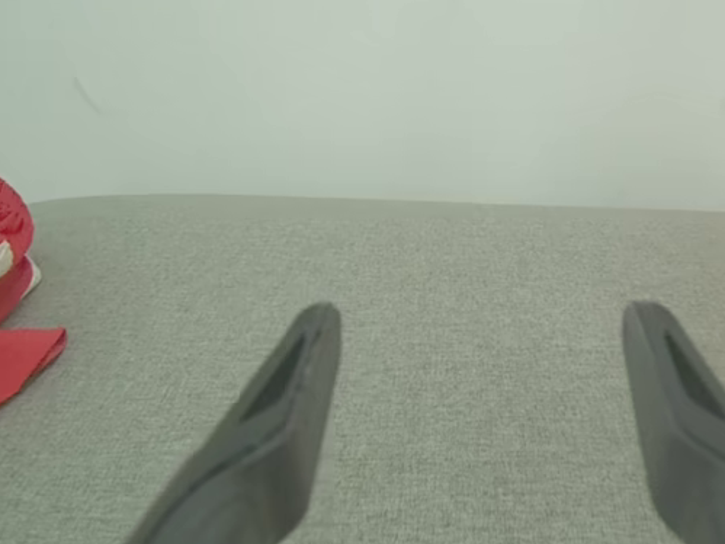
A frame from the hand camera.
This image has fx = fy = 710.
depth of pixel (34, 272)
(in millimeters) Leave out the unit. 381
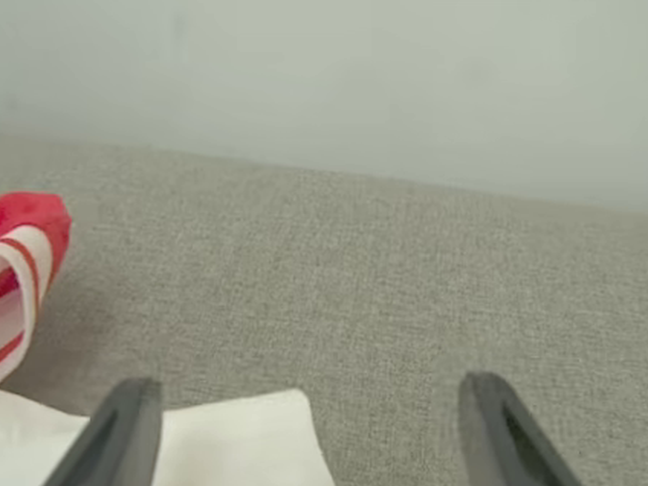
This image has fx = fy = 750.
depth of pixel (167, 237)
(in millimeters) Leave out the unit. 277
